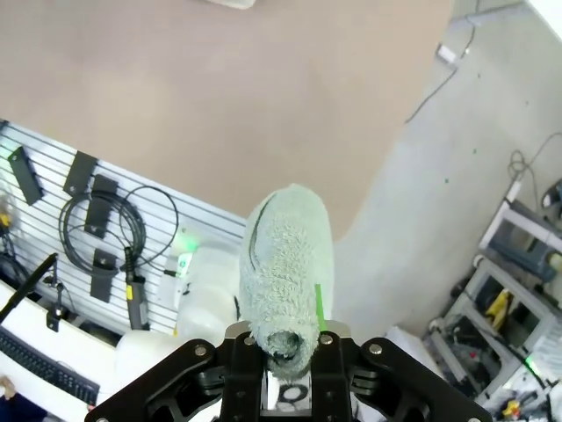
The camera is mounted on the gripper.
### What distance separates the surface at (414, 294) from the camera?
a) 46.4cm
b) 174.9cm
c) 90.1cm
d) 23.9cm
b)

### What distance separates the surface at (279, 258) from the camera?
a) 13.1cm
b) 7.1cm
a)

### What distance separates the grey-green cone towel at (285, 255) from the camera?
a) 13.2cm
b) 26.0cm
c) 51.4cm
a)

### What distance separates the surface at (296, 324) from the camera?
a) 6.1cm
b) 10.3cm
b)

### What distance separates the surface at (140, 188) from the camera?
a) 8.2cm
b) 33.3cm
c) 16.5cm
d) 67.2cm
d)

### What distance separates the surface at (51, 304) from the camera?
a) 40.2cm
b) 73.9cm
b)

